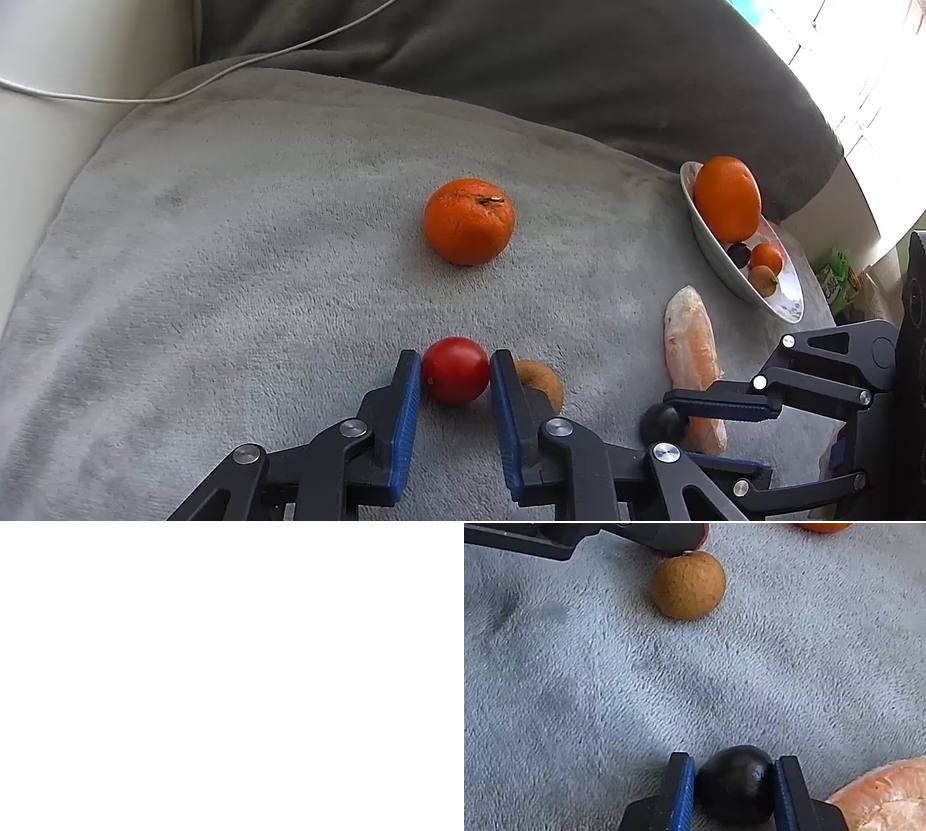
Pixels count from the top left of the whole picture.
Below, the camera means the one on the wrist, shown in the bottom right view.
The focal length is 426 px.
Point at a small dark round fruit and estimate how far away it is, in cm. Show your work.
Position in the image: (736, 785)
Edges: (735, 746), (735, 827)
Span in pixels = 827 - 746 = 81 px
True span: about 2.4 cm
Distance from the camera = focal length * true span / span in pixels = 426 * 2.4 / 81 = 12.6 cm
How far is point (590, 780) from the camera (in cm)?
12.0
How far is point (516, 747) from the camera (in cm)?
12.0
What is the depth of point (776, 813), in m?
0.11
